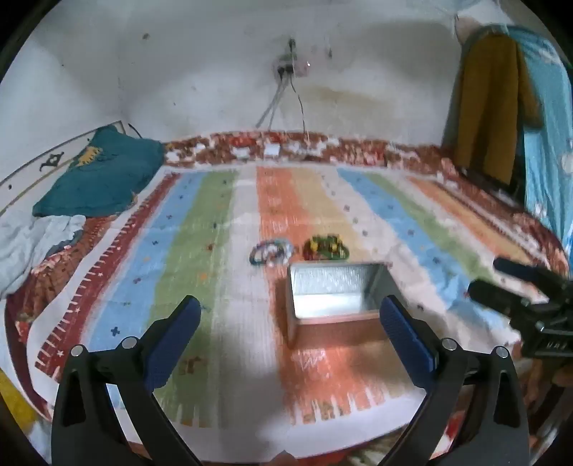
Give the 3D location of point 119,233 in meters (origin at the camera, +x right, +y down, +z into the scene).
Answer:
(-0.421, -0.007, 0.422)

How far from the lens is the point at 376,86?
38.40 inches

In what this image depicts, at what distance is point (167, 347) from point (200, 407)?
17.6cm

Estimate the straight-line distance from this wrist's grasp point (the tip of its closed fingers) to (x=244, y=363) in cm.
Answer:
16.0

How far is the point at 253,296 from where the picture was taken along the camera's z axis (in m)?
0.322

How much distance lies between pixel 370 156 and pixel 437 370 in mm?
1132

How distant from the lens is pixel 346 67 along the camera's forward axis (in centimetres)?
90.7

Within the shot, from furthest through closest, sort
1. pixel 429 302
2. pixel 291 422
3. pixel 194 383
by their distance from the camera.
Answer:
pixel 429 302, pixel 194 383, pixel 291 422

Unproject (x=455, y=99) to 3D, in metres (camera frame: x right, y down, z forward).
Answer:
(1.167, -0.968, 0.995)

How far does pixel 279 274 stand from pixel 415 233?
37.7 cm

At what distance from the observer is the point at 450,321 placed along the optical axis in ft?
0.895

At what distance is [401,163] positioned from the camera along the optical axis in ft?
3.376

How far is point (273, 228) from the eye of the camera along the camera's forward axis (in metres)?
0.485

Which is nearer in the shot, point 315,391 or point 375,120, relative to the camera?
point 315,391

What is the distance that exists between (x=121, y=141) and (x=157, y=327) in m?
1.063

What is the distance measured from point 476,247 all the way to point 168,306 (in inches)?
29.23

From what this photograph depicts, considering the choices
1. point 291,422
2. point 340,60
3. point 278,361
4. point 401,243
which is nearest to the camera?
point 291,422

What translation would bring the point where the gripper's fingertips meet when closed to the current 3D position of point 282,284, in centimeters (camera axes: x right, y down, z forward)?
(-1.3, 4.2, 21.9)

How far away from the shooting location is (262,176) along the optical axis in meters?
0.738

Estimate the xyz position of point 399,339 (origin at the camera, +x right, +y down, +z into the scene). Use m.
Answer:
(0.048, 0.045, 0.081)

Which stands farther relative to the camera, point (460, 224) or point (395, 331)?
point (460, 224)

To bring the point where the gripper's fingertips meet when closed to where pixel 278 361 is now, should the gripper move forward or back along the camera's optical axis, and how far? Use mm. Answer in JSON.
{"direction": "forward", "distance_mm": 105}

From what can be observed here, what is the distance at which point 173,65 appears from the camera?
2.553 ft

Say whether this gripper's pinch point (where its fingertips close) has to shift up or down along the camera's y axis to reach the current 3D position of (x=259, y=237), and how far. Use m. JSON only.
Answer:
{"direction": "up", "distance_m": 0.033}

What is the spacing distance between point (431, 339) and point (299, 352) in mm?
216

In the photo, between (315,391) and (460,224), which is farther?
(460,224)

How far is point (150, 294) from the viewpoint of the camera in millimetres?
297
